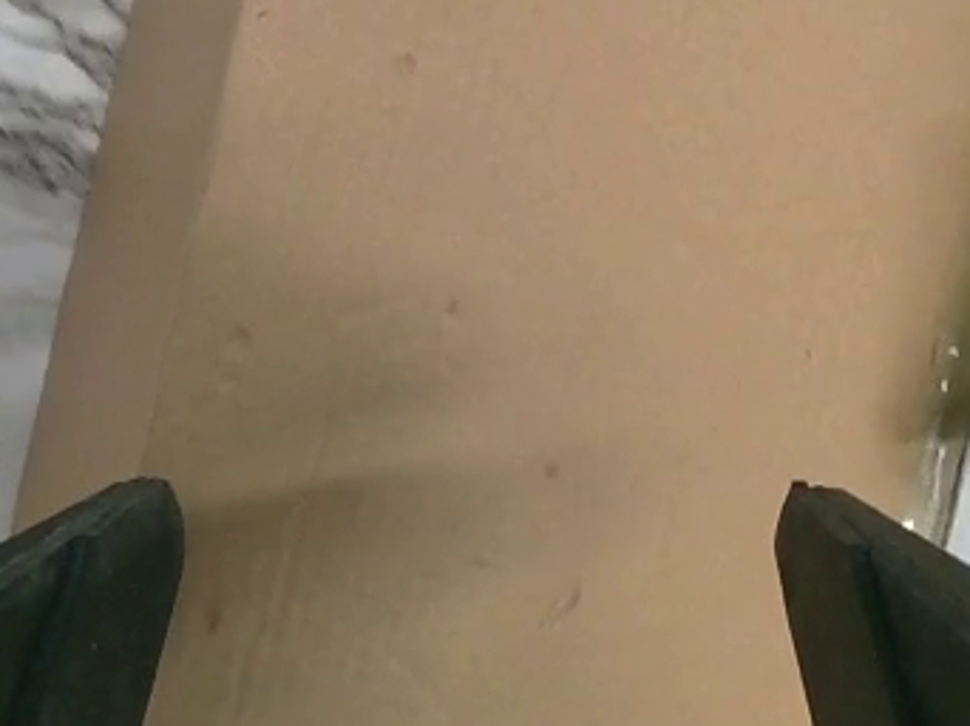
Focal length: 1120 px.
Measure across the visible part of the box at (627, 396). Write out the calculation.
Physical size ≈ 18.7 cm
Endpoints: (75, 268), (953, 472)
Size in pixels = √((953 − 75)² + (472 − 268)²) = 901 px
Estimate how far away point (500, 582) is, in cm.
18.7
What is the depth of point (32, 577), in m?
0.107
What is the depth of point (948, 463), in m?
0.249
